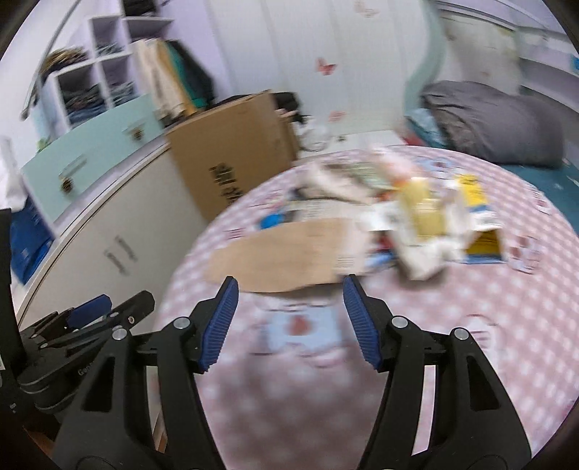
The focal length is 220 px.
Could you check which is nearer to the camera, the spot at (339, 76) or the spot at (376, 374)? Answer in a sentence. Comparing the spot at (339, 76) with the spot at (376, 374), the nearer to the camera is the spot at (376, 374).
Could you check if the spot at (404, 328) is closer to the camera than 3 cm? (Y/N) N
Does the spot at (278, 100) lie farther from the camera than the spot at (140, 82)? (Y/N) Y
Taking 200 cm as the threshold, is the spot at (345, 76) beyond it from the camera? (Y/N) N
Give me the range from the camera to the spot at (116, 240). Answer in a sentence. The camera sees the spot at (116, 240) at a depth of 59.6 cm.
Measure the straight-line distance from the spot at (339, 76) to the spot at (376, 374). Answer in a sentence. The vector from the spot at (339, 76) to the spot at (376, 374) has a length of 146.5 cm.
